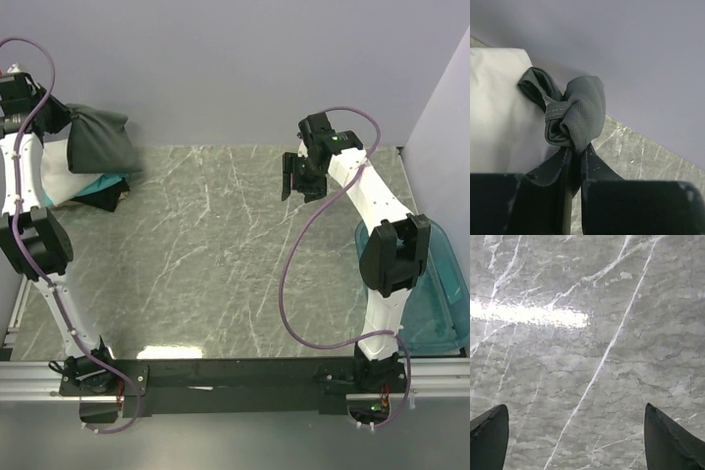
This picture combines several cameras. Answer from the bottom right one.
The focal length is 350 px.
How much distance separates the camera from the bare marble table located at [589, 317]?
11.3 inches
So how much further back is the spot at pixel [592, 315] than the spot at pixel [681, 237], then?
1.5 inches
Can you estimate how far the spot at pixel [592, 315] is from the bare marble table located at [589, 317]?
0.1 inches
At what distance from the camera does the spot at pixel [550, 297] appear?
11.3 inches
